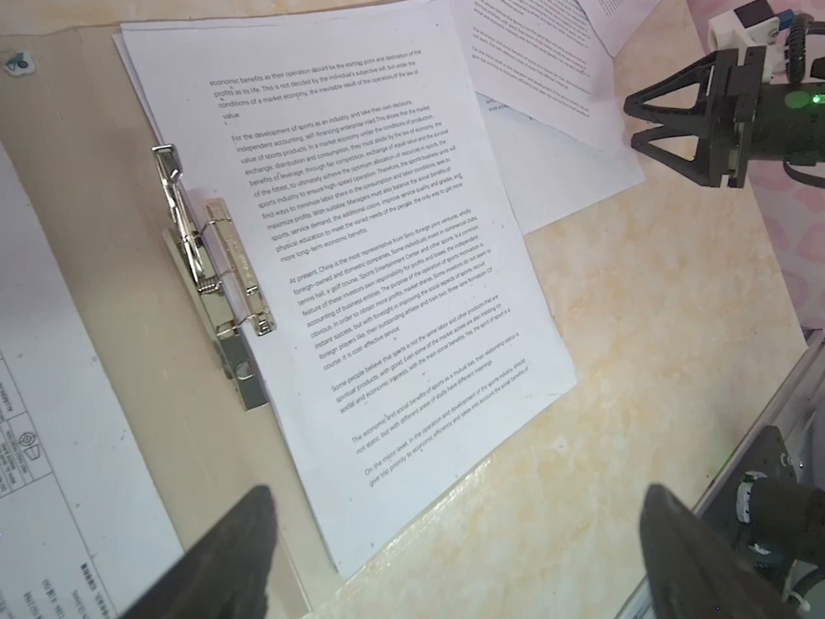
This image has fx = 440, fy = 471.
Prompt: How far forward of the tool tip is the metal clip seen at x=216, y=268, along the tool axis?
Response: 14.7 cm

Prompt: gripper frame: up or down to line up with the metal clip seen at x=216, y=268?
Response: down

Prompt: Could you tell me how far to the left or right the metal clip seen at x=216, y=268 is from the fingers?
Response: left: 12.5 cm

